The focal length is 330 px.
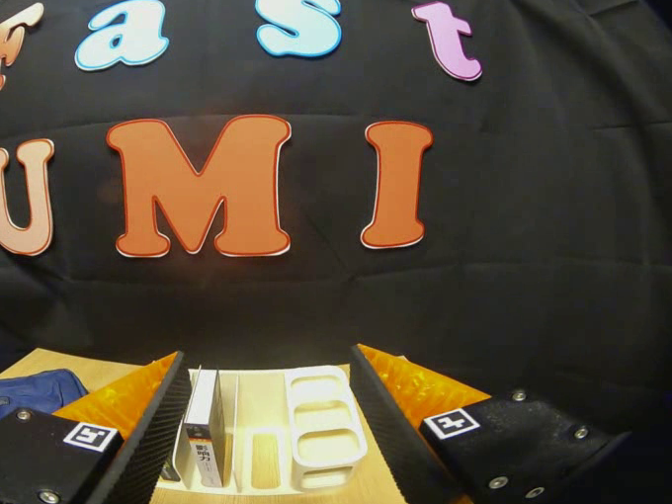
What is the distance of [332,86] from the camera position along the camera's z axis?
1.940 feet

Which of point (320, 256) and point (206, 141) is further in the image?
point (320, 256)

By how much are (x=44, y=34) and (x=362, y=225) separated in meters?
0.94

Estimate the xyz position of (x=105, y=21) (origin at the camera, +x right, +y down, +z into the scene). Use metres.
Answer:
(-0.467, -0.579, 0.374)

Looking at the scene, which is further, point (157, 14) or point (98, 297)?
point (98, 297)

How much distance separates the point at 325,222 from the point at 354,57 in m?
0.43

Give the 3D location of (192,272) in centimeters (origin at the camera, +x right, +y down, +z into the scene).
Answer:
(-29.6, 5.3, 61.4)

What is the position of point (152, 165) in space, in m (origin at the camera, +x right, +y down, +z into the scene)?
(-0.346, -0.187, 0.514)

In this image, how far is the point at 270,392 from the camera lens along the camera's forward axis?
52.1 cm

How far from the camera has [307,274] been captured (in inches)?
27.08

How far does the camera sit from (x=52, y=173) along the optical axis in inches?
17.66

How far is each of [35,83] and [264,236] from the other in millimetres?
680

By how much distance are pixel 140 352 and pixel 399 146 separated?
0.83m

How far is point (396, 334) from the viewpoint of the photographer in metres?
0.83

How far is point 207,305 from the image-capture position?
65.0 centimetres

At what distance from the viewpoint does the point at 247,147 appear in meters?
0.56

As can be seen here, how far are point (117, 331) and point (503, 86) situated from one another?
131.9 centimetres

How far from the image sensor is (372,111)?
63.4 centimetres

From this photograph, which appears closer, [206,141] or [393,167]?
[206,141]

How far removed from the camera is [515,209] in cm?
82.4

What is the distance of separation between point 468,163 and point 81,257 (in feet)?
3.19
